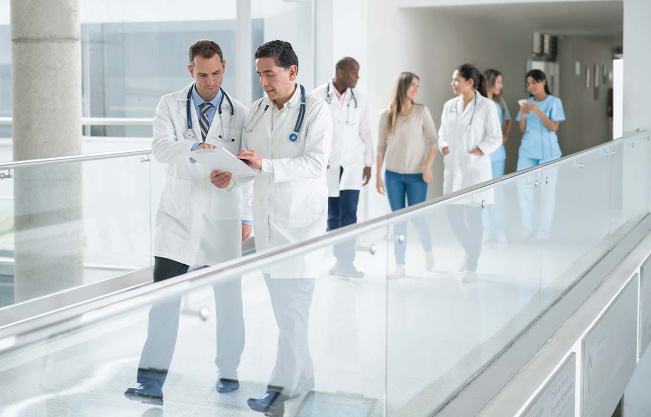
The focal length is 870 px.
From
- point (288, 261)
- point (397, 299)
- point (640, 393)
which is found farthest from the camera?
point (640, 393)

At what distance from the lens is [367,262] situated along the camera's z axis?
265cm

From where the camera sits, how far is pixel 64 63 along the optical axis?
285 inches

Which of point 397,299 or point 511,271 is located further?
point 511,271

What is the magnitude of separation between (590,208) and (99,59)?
20.7 feet

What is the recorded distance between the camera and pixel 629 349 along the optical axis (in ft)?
21.8

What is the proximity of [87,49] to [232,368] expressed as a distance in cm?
852

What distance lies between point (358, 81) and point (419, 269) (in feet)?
20.6

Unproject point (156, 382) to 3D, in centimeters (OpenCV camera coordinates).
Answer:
(-40, 42, 207)

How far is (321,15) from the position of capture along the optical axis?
925 cm

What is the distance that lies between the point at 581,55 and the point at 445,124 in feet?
33.3

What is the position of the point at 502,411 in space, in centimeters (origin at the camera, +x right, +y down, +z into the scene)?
(72, 83, 354)

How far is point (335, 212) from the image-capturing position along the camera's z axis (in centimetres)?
744

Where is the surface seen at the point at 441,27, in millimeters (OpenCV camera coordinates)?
(1479, -2312, 11086)

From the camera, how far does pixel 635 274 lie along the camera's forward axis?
6.59 m

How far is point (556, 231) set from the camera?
4902 millimetres

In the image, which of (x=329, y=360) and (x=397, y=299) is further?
(x=397, y=299)

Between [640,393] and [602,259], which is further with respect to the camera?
[640,393]

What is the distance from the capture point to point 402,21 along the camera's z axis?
32.8 ft

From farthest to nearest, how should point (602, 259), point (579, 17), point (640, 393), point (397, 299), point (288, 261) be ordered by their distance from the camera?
point (579, 17) > point (640, 393) > point (602, 259) > point (397, 299) > point (288, 261)

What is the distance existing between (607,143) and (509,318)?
8.73 feet

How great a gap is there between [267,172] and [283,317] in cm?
140

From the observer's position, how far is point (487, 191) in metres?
3.77
